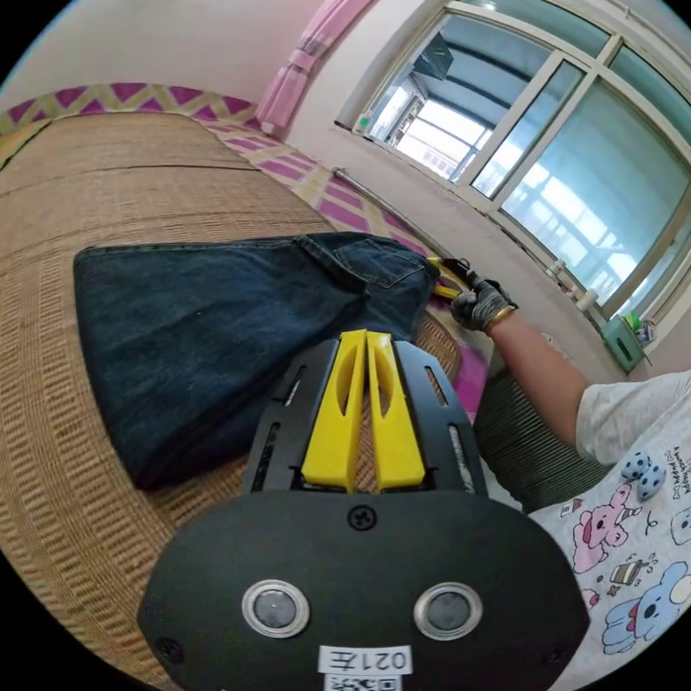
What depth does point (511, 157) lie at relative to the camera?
2.387ft

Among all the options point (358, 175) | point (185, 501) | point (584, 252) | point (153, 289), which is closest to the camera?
point (185, 501)

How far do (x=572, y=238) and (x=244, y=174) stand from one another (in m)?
1.279

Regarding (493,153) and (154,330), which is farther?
(493,153)

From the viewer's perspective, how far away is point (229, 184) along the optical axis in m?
0.399

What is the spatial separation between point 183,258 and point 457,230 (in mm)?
1040

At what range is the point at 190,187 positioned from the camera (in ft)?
1.060

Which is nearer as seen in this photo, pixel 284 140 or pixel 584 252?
pixel 584 252

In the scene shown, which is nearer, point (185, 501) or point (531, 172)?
point (185, 501)

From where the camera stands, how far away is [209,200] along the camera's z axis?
323 mm

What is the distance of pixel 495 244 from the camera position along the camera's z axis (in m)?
0.849

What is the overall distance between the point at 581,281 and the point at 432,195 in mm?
799

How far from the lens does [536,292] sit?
805 millimetres

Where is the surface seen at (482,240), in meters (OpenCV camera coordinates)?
(0.576, -0.443, 0.873)

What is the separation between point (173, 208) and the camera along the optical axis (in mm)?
264

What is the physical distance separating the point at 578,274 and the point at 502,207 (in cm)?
47.7

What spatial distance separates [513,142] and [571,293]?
2.429ft

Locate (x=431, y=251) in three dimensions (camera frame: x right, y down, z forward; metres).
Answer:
(0.341, -0.379, 0.898)

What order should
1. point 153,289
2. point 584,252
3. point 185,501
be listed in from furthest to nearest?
point 584,252 > point 153,289 > point 185,501

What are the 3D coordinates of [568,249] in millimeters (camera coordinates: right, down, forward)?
(986, -421, 743)

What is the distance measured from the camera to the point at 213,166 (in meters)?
0.435

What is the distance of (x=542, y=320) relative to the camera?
0.813m

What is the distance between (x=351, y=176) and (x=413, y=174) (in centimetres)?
33.8
